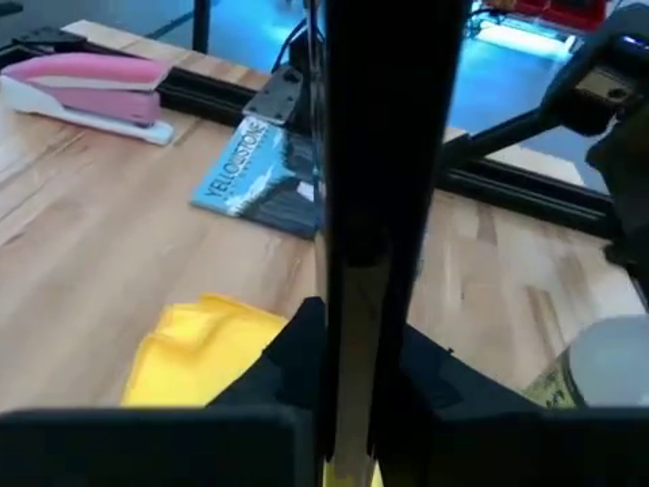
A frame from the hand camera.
how far past the black phone at (377, 203) is point (53, 217), depth-wise
Give it in centimeters. Use a full sentence. Along the depth axis, point (53, 217) lies beyond the black phone at (377, 203) by 29.6 centimetres.
Quick one: depth of point (107, 104) in centimeters? Use a full sentence. The distance from the camera to point (107, 104) comes out to 44.2 centimetres.
Depth order question: does point (161, 141) come after point (294, 71) going away from the camera? Reply YES or NO. NO
